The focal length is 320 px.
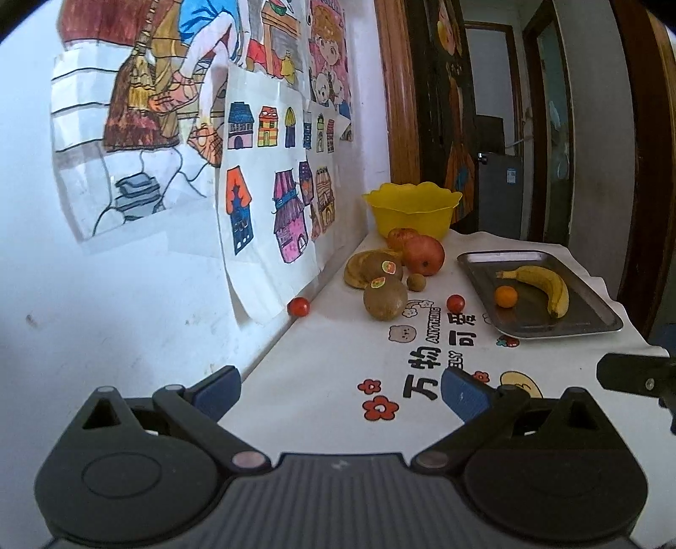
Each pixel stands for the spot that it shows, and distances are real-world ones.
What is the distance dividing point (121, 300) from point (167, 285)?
1.71 inches

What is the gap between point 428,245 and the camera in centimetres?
47.9

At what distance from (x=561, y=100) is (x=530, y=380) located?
2565 mm

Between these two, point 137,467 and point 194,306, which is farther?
point 194,306

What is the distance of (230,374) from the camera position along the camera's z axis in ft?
0.397

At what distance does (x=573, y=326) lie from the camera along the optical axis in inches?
12.68

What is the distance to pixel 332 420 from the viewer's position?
0.243m

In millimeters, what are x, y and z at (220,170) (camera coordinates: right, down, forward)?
(-104, -105, 241)

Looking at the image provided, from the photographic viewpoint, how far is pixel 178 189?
7.85 inches

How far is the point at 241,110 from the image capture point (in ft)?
0.823

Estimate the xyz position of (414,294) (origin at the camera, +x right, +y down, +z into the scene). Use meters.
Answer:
(0.107, 0.004, 0.447)

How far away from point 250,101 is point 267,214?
0.124 m

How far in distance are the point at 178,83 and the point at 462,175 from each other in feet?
4.223

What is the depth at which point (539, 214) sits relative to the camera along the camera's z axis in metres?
2.158

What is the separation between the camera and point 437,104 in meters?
0.897

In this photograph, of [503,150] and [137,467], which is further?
[503,150]

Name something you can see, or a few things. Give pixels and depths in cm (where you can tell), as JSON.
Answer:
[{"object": "doorway", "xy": [499, 126], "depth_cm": 197.9}, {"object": "white wall", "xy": [50, 270]}]

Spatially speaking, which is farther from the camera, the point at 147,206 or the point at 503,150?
the point at 503,150
